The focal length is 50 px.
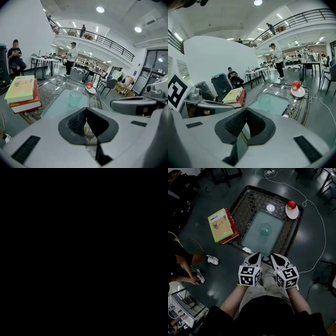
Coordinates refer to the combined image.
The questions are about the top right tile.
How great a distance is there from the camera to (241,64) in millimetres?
2731

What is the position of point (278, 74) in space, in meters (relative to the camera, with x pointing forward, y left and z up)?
(3.073, -1.756, 0.625)

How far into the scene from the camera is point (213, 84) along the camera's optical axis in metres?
1.47

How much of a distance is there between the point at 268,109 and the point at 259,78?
3.11 m

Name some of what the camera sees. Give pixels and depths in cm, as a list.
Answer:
- cup (264,101): 27.7 cm

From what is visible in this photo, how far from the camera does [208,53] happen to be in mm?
1592

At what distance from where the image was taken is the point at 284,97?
35.1 cm

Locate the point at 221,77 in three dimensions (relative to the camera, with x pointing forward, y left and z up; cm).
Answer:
(151.1, 105.3, 23.5)

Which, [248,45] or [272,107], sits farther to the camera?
[248,45]

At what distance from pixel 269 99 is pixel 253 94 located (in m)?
0.31

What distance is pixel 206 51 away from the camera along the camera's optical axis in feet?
4.90

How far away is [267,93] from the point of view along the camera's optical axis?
19.20 inches

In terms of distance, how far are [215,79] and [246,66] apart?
2.02 m

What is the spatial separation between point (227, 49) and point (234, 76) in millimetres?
1541

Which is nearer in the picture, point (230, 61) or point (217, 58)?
point (217, 58)

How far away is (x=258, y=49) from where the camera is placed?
4.41 meters

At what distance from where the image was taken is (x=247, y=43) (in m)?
4.06

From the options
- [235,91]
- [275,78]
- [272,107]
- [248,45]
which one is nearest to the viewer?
[272,107]
